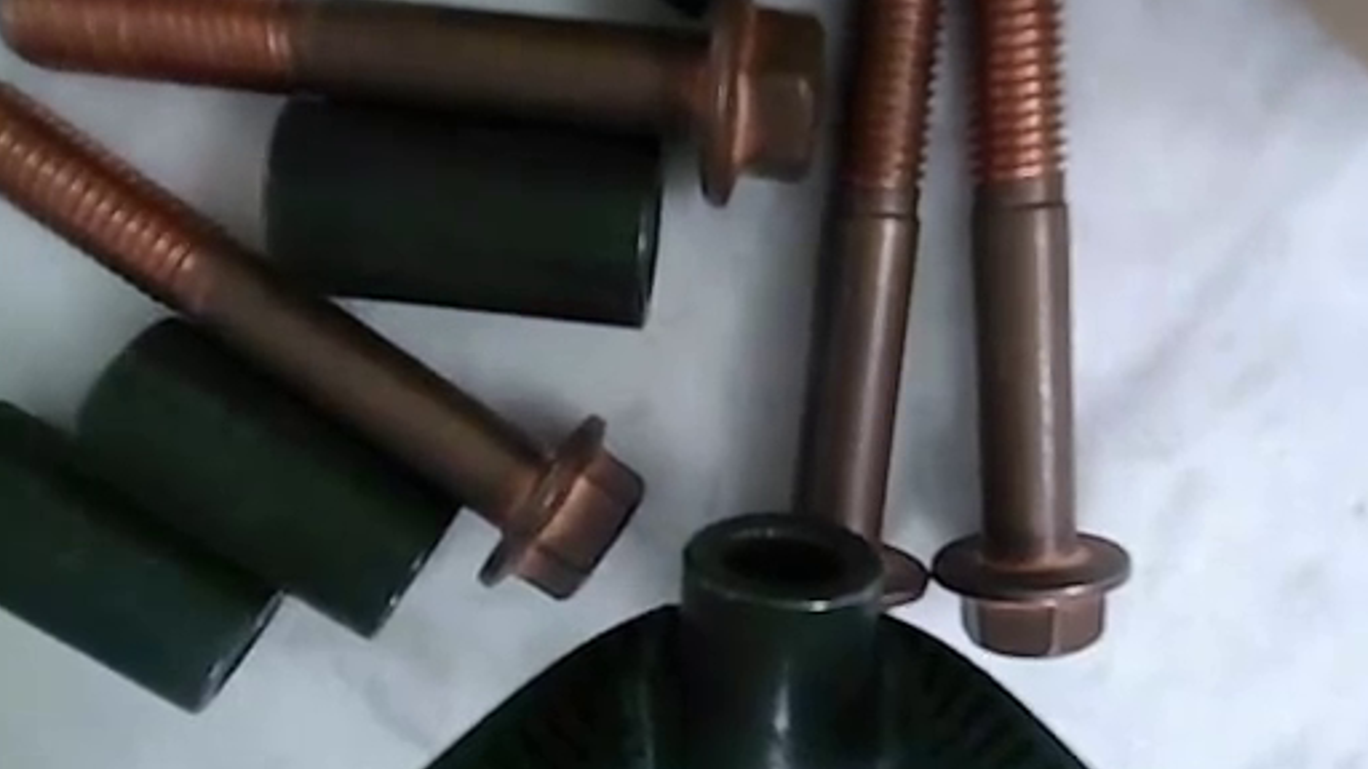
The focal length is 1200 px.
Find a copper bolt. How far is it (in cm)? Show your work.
Position in the image: (567, 500)
Endpoints: (23, 93), (605, 551)
Apparent span = √((605 − 23)² + (551 − 93)²) = 741 px
True span ≈ 7.0 cm
Depth = focal length × true span ÷ apparent span = 1200 × 7.0 ÷ 741 = 11.3 cm
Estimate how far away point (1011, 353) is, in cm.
12.1
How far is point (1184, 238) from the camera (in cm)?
12.9
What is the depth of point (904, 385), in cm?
12.9
